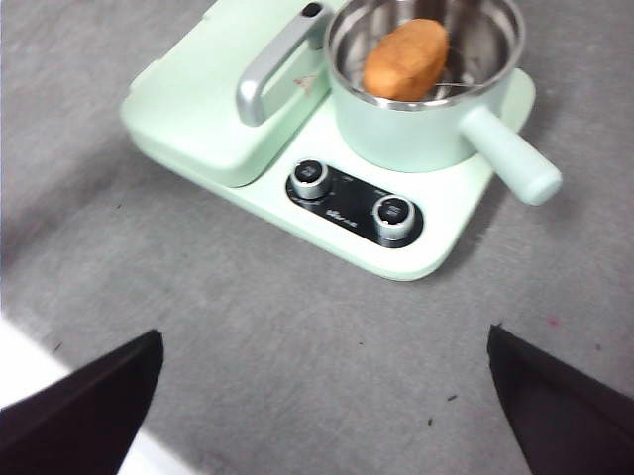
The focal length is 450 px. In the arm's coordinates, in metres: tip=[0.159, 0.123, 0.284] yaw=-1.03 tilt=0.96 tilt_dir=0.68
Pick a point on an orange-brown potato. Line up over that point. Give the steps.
Orange-brown potato: at (405, 58)
Going straight down, the gripper lands at: (388, 460)
Gap right in the picture ≈ 0.041 m
Gap up in the picture ≈ 0.269 m
Picture right, in the arm's axes = (cos(yaw), sin(yaw)) = (cos(-1.03), sin(-1.03)) = (0.515, -0.857)
Picture up, in the arm's axes = (-sin(yaw), cos(yaw)) = (0.857, 0.515)
Move = gap right × picture right + gap up × picture up = 0.041 × (0.515, -0.857) + 0.269 × (0.857, 0.515) = (0.252, 0.103) m
Target = tip + move = (0.159, 0.123) + (0.252, 0.103) = (0.411, 0.226) m
Distance to move = √(0.252² + 0.103²) = 0.272 m
Lined up already (within 0.02 m)? 0.272 ≥ 0.02, so no
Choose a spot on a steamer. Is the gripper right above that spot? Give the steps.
Steamer: at (421, 130)
Going straight down, the gripper lands at: (388, 460)
Gap right in the picture ≈ 0.049 m
Gap up in the picture ≈ 0.219 m
Picture right, in the arm's axes = (cos(yaw), sin(yaw)) = (cos(-1.03), sin(-1.03)) = (0.515, -0.857)
Picture up, in the arm's axes = (-sin(yaw), cos(yaw)) = (0.857, 0.515)
Move = gap right × picture right + gap up × picture up = 0.049 × (0.515, -0.857) + 0.219 × (0.857, 0.515) = (0.213, 0.071) m
Target = tip + move = (0.159, 0.123) + (0.213, 0.071) = (0.372, 0.194) m
Distance to move = √(0.213² + 0.071²) = 0.225 m
Lined up (within 0.02 m)? 0.225 ≥ 0.02, so no
